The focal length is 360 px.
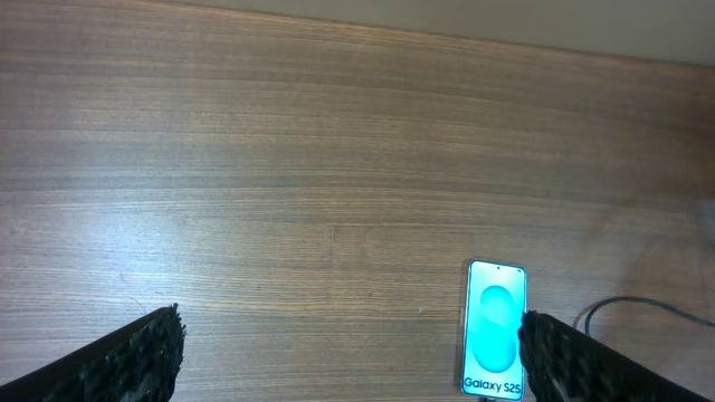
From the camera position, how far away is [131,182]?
408mm

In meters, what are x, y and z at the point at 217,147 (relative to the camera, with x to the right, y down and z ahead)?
(-0.169, -0.065, 0.432)

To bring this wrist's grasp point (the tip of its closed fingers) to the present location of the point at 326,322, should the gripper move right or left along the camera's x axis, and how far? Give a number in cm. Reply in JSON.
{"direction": "left", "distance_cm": 3.4}

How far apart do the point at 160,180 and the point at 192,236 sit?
77 millimetres

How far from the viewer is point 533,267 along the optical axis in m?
0.443

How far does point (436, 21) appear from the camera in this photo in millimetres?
499

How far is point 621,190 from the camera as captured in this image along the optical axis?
488 mm

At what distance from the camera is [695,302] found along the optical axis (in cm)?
45.8

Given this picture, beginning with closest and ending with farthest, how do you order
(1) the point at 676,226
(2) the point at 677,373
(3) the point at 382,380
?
(3) the point at 382,380 < (2) the point at 677,373 < (1) the point at 676,226

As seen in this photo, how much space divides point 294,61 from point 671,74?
1.884 feet

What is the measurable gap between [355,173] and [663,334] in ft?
1.402

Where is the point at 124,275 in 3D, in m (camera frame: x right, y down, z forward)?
(-0.249, 0.078, 0.382)

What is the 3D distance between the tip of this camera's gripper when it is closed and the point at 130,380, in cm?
5.2

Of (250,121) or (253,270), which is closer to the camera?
(253,270)

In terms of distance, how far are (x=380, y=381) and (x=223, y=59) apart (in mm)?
430

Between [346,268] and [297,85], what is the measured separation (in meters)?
0.241

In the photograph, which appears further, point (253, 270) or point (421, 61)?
point (421, 61)

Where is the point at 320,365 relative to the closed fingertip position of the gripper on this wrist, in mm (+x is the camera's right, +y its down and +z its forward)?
(-40, 140, 288)

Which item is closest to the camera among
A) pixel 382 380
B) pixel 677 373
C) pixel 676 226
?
pixel 382 380

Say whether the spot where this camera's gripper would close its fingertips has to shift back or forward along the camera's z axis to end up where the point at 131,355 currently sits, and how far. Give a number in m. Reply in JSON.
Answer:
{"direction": "back", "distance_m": 0.020}

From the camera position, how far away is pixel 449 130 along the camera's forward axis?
47.7 centimetres

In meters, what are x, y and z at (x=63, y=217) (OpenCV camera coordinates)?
(-0.321, 0.016, 0.390)

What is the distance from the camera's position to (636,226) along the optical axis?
18.75 inches

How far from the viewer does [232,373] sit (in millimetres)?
371

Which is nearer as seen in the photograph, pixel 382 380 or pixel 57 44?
pixel 382 380

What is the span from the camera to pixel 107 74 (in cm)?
43.9

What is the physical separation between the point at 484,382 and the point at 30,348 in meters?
0.467
